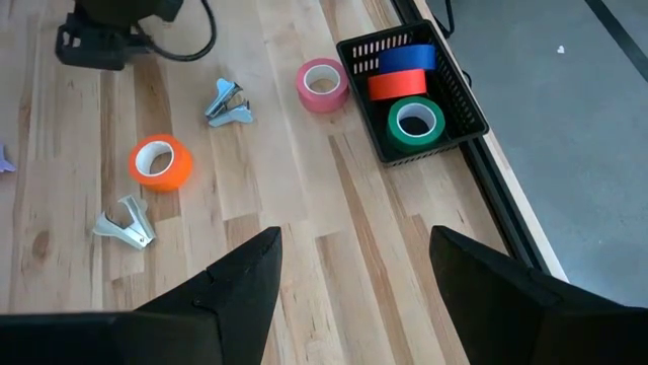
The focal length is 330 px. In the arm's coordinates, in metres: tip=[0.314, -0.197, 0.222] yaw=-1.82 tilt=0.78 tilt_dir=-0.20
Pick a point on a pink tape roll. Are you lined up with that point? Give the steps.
Pink tape roll: pixel (322, 69)
Going straight down, the gripper lands at: (351, 298)
Offset right in the picture ≈ -0.028 m
Offset up in the picture ≈ 0.258 m
Picture right, in the arm's axes = (cos(yaw), sin(yaw)) = (cos(-1.82), sin(-1.82)) = (-0.247, -0.969)
Picture up, in the arm's axes = (-sin(yaw), cos(yaw)) = (0.969, -0.247)
Move = offset right × picture right + offset up × picture up = -0.028 × (-0.247, -0.969) + 0.258 × (0.969, -0.247) = (0.257, -0.037) m
New position = tip + move = (0.314, -0.197) + (0.257, -0.037) = (0.571, -0.234) m
Length of the move = √(0.257² + (-0.037)²) = 0.260 m
Lined up (within 0.02 m)? 0.260 ≥ 0.02, so no
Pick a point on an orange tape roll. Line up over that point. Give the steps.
Orange tape roll: pixel (158, 145)
Going straight down, the gripper lands at: (351, 298)
Offset right in the picture ≈ -0.212 m
Offset up in the picture ≈ 0.160 m
Picture right, in the arm's axes = (cos(yaw), sin(yaw)) = (cos(-1.82), sin(-1.82)) = (-0.247, -0.969)
Picture up, in the arm's axes = (-sin(yaw), cos(yaw)) = (0.969, -0.247)
Move = offset right × picture right + offset up × picture up = -0.212 × (-0.247, -0.969) + 0.160 × (0.969, -0.247) = (0.207, 0.166) m
New position = tip + move = (0.314, -0.197) + (0.207, 0.166) = (0.521, -0.031) m
Length of the move = √(0.207² + 0.166²) = 0.265 m
Already lined up (within 0.02 m)? 0.265 ≥ 0.02, so no
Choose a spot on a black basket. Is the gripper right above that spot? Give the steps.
Black basket: pixel (358, 50)
Going straight down, the gripper lands at: (351, 298)
Offset right in the picture ≈ 0.016 m
Offset up in the picture ≈ 0.266 m
Picture right, in the arm's axes = (cos(yaw), sin(yaw)) = (cos(-1.82), sin(-1.82)) = (-0.247, -0.969)
Picture up, in the arm's axes = (-sin(yaw), cos(yaw)) = (0.969, -0.247)
Move = offset right × picture right + offset up × picture up = 0.016 × (-0.247, -0.969) + 0.266 × (0.969, -0.247) = (0.254, -0.081) m
New position = tip + move = (0.314, -0.197) + (0.254, -0.081) = (0.568, -0.278) m
Length of the move = √(0.254² + (-0.081)²) = 0.267 m
Lined up (within 0.02 m)? 0.267 ≥ 0.02, so no
